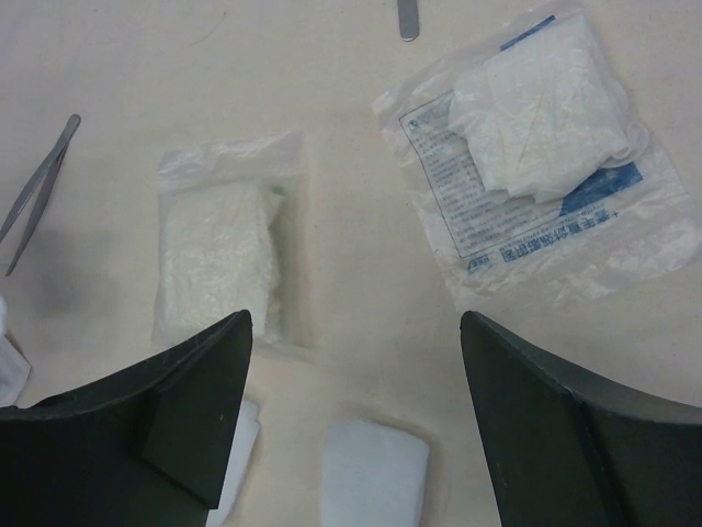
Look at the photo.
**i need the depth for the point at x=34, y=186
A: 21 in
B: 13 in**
B

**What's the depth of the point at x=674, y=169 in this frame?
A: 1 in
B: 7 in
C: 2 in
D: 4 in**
B

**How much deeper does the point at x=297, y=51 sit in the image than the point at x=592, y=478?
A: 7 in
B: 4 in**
A

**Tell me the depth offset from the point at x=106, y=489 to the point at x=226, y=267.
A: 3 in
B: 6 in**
B

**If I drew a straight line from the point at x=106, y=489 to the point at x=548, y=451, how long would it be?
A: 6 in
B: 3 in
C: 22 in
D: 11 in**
B

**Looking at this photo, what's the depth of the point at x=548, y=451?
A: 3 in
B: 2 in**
A

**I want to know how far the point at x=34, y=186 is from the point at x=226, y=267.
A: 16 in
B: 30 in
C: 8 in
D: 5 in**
C

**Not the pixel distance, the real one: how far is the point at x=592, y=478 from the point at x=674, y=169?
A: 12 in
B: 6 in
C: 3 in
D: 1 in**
B

